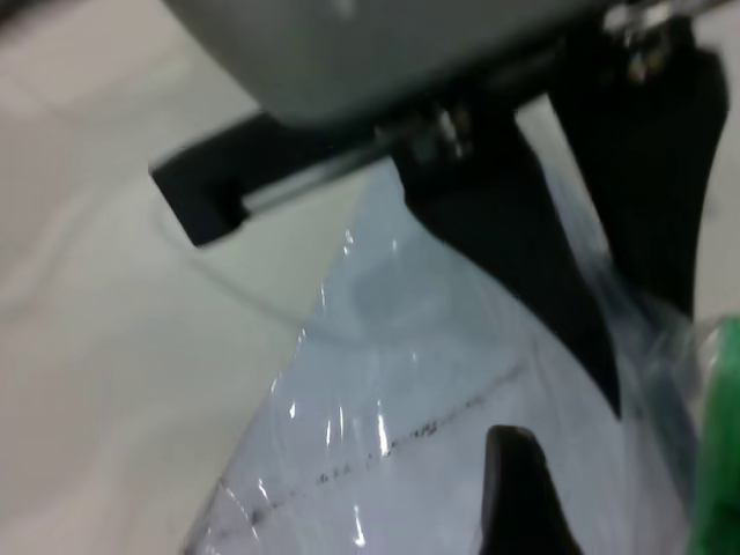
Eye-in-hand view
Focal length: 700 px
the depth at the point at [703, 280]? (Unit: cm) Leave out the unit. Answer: 28.0
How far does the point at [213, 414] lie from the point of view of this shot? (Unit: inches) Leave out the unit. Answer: 12.1
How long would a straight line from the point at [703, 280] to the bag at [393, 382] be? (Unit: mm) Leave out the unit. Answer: 129
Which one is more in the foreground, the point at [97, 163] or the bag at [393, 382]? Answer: bag at [393, 382]
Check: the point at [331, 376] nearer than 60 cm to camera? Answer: yes
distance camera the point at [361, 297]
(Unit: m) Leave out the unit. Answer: 0.305
